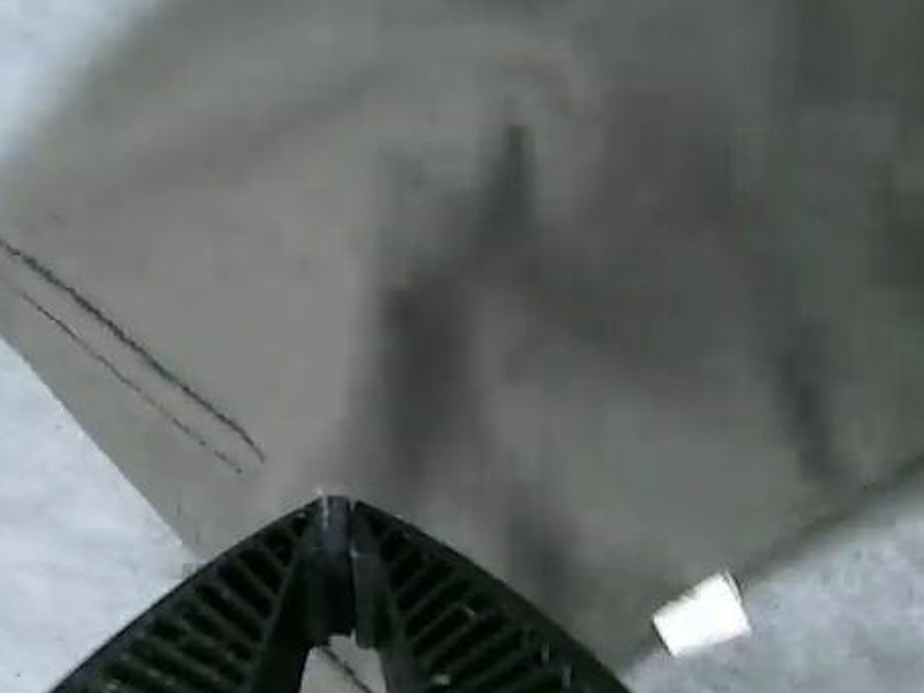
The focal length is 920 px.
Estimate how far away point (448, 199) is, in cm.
16.4
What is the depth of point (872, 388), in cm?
14.8
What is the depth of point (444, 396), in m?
0.171
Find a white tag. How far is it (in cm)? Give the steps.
Pixel: (708, 617)
Opposite edges: (658, 634), (740, 600)
Span in the image = √((740 - 658)² + (634 - 600)²) = 89 px
Physical span ≈ 1.5 cm
Distance = focal length · physical span / span in the image = 920 · 1.5 / 89 = 15.5 cm
